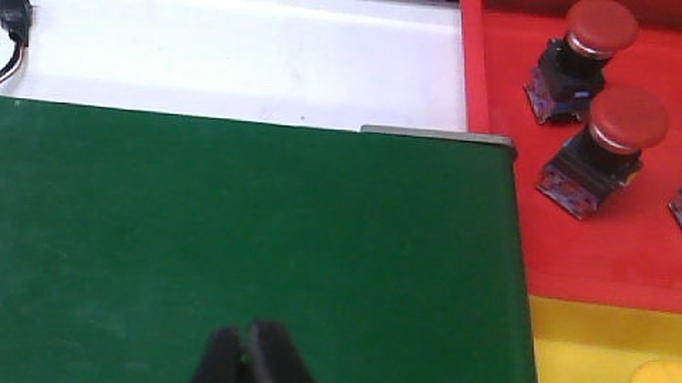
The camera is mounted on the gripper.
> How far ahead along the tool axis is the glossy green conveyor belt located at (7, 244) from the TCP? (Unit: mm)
190
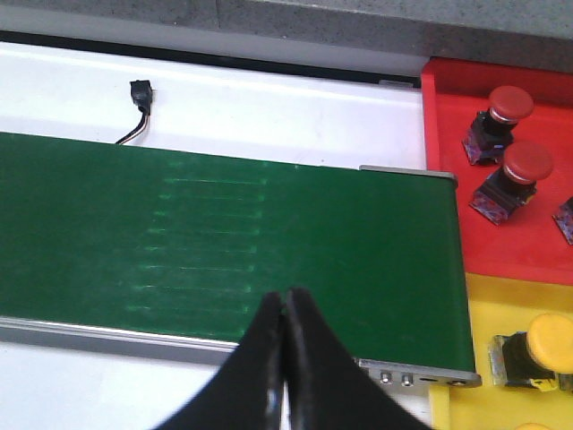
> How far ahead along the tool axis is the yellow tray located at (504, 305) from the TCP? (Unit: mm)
219
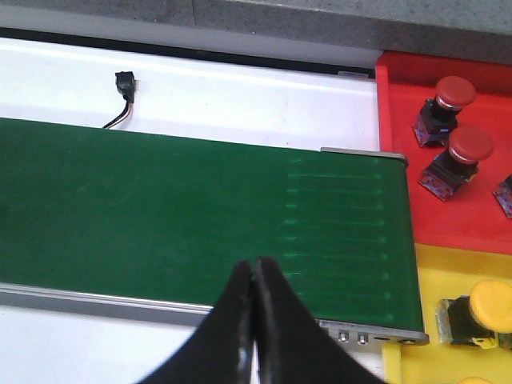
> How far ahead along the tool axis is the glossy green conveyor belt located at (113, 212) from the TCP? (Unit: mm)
191
